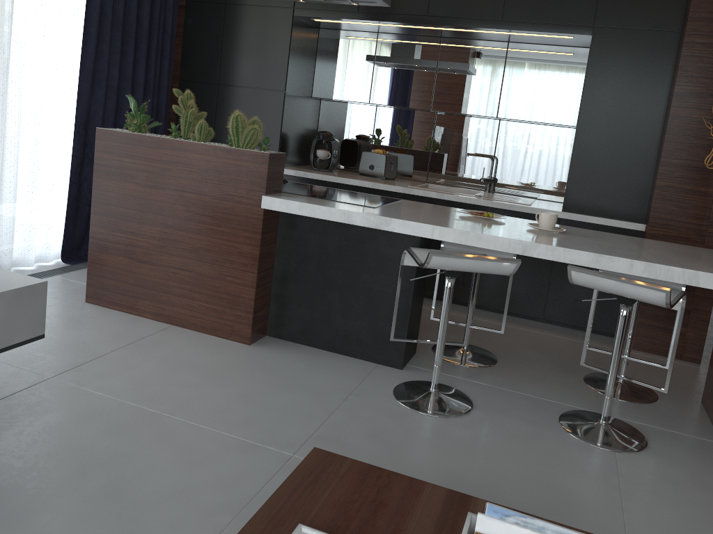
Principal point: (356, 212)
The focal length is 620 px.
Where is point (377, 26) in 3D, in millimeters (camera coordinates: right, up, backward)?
(154, 1348, -4450)

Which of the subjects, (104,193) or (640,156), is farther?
(640,156)

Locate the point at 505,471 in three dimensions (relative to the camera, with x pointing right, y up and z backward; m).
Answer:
(0.53, -0.92, -2.18)

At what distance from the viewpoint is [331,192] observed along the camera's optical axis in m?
3.36

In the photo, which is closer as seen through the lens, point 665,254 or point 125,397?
point 125,397

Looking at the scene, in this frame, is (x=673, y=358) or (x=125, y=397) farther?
(x=673, y=358)

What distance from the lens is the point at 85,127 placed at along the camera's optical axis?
4061 millimetres

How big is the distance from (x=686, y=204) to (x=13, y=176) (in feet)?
13.0

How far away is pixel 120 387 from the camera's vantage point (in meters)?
2.45

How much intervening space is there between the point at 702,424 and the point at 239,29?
384 centimetres

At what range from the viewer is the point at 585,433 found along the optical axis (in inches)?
99.5

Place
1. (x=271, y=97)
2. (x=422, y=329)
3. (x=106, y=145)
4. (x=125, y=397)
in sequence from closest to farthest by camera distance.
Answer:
(x=125, y=397), (x=106, y=145), (x=422, y=329), (x=271, y=97)

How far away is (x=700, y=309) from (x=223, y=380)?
9.09 feet

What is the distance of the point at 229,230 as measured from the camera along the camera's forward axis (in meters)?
3.04

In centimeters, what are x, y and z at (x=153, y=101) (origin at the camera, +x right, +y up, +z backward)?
(-154, 85, -468)

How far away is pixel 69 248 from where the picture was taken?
163 inches

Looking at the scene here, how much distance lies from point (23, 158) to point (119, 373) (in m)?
1.87

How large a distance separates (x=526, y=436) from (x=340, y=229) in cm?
125

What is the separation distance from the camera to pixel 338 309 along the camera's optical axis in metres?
3.07

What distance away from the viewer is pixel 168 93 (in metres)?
4.86

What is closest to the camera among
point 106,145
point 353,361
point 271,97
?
point 353,361

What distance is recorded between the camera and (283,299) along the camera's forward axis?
10.4 ft

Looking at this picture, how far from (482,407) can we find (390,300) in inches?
25.2
